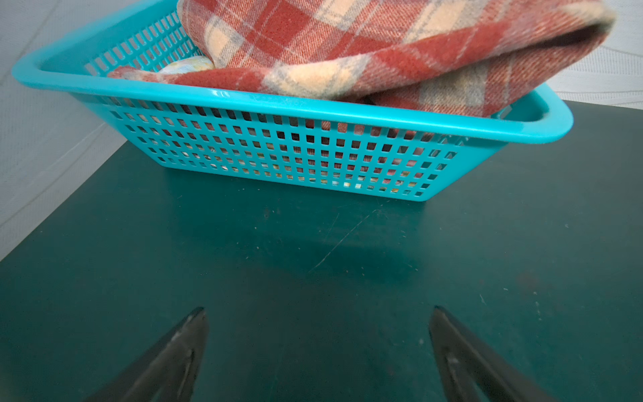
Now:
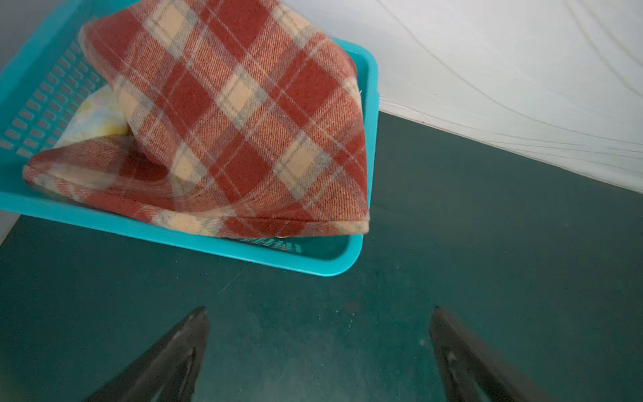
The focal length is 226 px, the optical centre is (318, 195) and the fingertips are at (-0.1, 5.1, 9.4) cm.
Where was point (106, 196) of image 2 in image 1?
[200, 72]
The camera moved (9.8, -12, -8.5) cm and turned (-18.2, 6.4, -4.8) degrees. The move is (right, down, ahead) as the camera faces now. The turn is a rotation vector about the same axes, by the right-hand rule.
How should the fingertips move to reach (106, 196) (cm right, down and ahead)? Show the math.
Same point in image 1: (200, 72)
Lens distortion: small
With the camera's turn undone = (200, 72) rotated by (18.2, -6.4, 4.8) degrees = (141, -79)
Shift in y = -79 - 196 = -275 px
Pixels from centre = -79 - 195 = -274 px
Depth = (focal length * move down - pixels from centre * move ahead) / shift = (226 * (-12) - (-274) * (-8.5)) / (-275) = (-2712 - 2329) / (-275) = -5041 / (-275) = 18.3 cm
Right of the camera = (x - centre x) * depth / focal length = (106 - 318) * 18.3 / 226 = -17.2 cm
Down from the camera = (y - centre y) * depth / focal length = (196 - 195) * 18.3 / 226 = 0.1 cm
Offset = (right, down, depth) - fingertips = (-17.2, 0.1, 18.3) - (-0.1, 5.1, 9.4) = (-17.1, -5.0, 8.9) cm
Between the fingers? no
